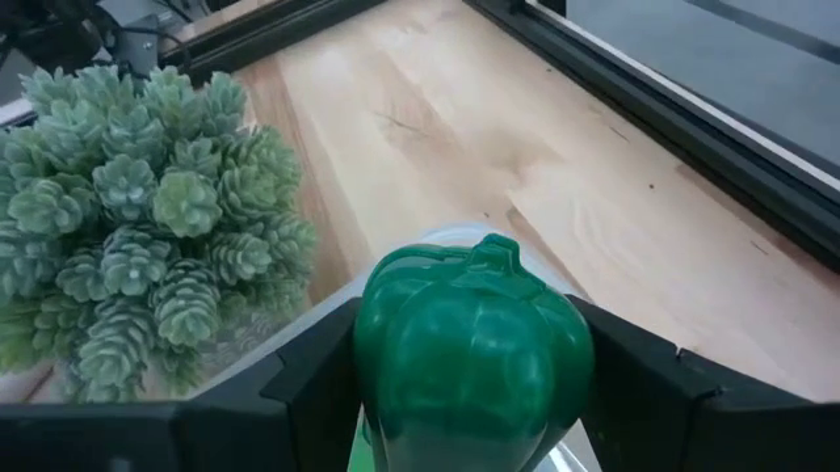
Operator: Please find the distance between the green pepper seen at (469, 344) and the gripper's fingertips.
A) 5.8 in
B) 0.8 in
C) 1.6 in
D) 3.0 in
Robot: C)
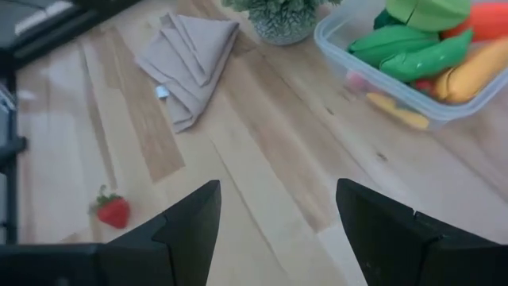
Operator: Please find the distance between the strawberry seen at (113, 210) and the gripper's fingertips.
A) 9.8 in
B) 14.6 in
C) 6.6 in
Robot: A)
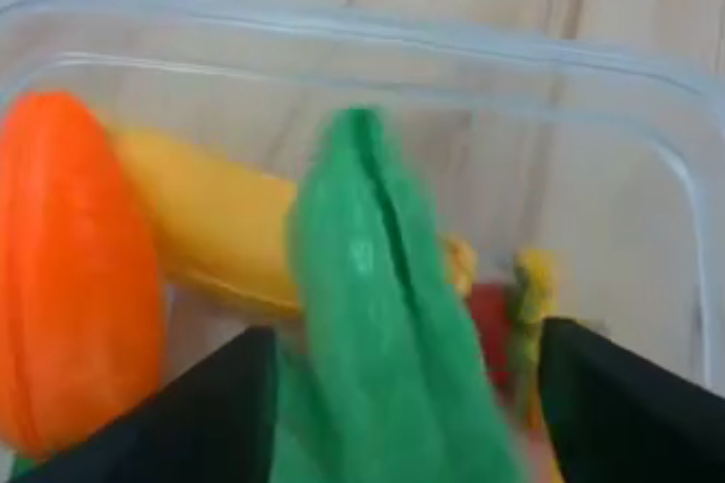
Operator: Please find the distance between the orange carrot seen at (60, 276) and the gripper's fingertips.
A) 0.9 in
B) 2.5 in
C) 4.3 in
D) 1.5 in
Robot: B)
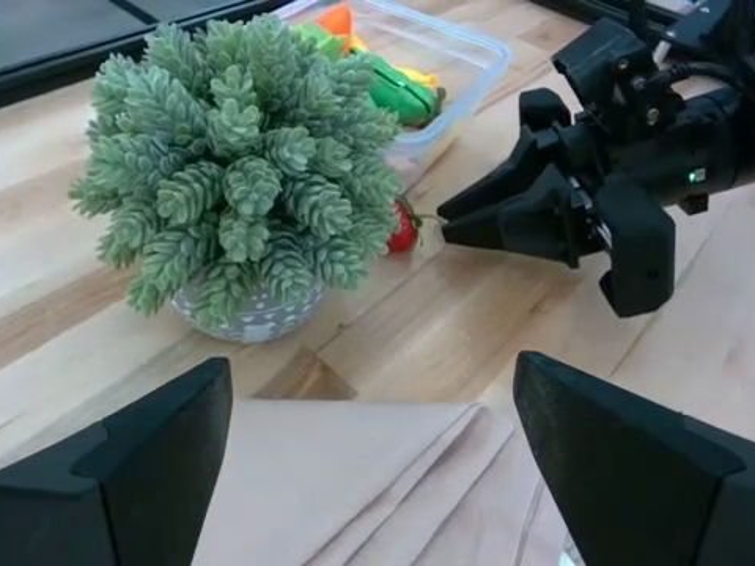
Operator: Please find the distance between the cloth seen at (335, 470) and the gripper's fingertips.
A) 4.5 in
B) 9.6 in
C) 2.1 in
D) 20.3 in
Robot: A)
